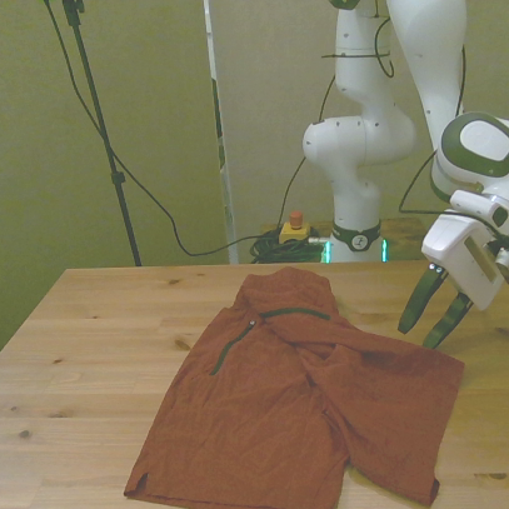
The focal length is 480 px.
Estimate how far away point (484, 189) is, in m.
0.675
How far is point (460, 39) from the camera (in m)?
0.730
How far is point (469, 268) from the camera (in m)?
0.660
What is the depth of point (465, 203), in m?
0.627
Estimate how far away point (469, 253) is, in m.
0.644
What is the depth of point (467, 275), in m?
0.665
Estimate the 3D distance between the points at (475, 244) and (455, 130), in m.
0.159
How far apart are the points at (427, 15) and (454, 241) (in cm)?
34.6
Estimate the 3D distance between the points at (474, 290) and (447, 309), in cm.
5.0
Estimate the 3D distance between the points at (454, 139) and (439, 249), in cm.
16.7
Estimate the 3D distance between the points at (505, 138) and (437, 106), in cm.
18.2
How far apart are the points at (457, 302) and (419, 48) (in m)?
0.386
